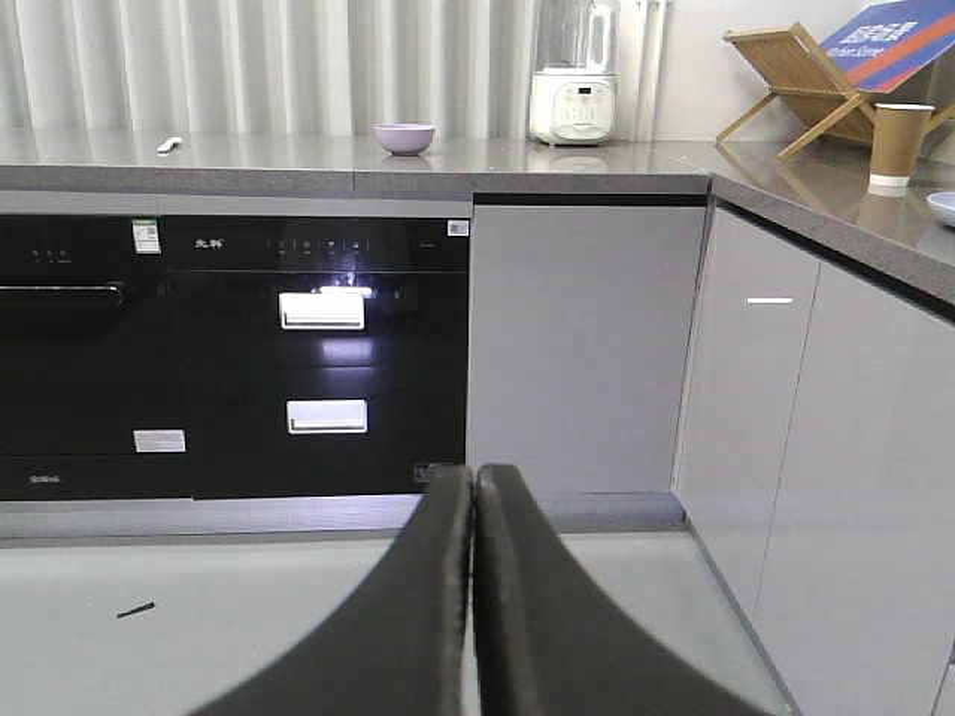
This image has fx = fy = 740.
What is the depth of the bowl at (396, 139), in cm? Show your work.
True size ≈ 11.3 cm
Endpoints: (378, 139), (431, 139)
Size in the image = 431 - 378 = 53 px
Distance = focal length × true size / size in the image = 740 × 11.3 / 53 = 157.8 cm
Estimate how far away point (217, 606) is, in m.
1.46
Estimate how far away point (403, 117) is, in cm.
198.1
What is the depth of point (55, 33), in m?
1.89
